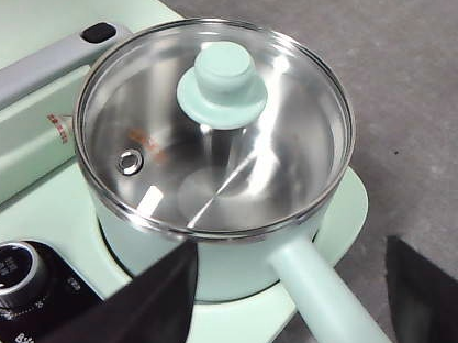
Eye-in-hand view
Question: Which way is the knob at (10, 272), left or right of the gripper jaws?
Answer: For the knob at (10, 272), it's left.

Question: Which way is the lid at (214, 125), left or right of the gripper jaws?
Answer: For the lid at (214, 125), it's left.

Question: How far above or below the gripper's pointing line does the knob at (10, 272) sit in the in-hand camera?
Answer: That's 4.0 inches down, gripper frame.

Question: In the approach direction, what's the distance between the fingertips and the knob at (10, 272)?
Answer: I'd say 5.1 inches.

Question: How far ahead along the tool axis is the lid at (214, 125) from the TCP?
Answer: 5.5 inches in the pointing direction.

